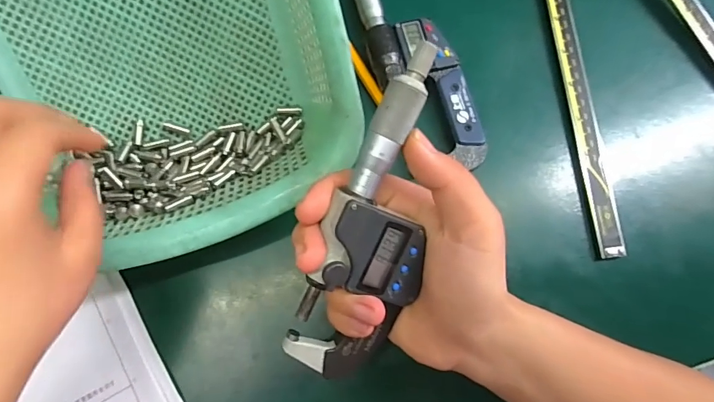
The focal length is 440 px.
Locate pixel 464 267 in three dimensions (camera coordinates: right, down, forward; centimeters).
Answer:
(4.6, 2.9, 18.9)

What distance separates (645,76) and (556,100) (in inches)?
2.68

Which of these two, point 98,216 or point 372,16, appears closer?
point 98,216

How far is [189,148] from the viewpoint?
0.290 m

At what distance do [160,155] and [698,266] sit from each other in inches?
14.33

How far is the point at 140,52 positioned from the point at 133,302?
6.40 inches

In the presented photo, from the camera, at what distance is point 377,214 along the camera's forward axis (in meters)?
0.194

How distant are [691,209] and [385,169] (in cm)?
23.6

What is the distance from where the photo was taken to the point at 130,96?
28.7 cm

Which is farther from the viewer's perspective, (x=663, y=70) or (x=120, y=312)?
(x=663, y=70)

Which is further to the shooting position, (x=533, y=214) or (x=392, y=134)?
(x=533, y=214)

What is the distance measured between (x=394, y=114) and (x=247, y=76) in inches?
5.37

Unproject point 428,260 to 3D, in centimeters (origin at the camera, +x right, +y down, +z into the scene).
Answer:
(3.4, 2.8, 20.5)

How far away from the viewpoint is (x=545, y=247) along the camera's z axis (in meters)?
0.294

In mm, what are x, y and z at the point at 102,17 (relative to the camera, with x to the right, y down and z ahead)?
(-160, -115, 275)

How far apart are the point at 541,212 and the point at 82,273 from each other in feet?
0.891

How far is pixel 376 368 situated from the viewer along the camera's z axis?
280mm

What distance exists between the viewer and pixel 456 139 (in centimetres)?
29.4

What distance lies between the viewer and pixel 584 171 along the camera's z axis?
298 mm

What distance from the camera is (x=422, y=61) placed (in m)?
0.193

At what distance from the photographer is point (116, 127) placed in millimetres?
284

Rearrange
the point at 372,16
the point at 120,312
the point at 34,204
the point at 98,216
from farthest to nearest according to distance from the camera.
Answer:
the point at 372,16, the point at 120,312, the point at 98,216, the point at 34,204

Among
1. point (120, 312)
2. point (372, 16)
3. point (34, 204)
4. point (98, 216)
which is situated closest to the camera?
point (34, 204)
